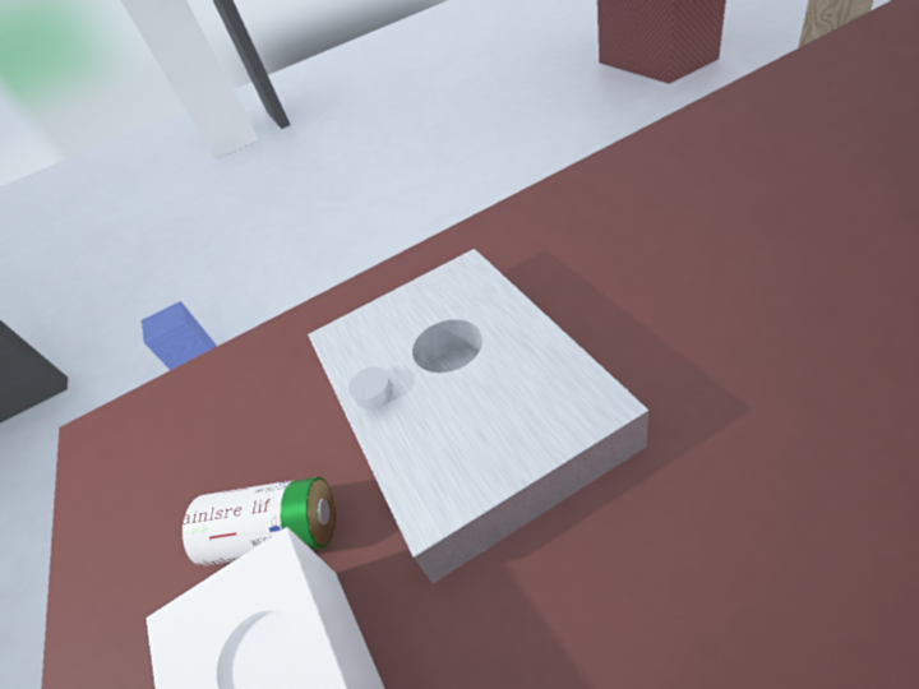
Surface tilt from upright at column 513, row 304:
90°
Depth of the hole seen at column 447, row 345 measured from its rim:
1 inch
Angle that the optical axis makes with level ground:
45°
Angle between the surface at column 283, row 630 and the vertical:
90°
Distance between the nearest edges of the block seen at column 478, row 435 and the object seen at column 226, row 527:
1 inch
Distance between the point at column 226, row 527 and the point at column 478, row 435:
5 inches
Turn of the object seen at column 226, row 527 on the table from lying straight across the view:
3°
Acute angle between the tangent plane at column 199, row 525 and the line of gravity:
69°
